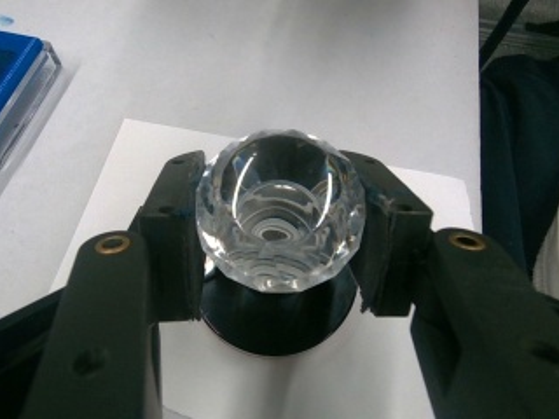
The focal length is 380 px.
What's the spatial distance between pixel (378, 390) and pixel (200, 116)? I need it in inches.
Close to 4.8 inches.
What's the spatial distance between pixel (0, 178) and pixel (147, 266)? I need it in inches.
Close to 4.4 inches.
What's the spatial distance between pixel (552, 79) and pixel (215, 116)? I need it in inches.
Close to 10.2 inches.
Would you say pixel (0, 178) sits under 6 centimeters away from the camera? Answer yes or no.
No
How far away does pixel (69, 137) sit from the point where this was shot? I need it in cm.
Looks like 15.1 centimeters.
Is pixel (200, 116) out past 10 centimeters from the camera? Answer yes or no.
Yes
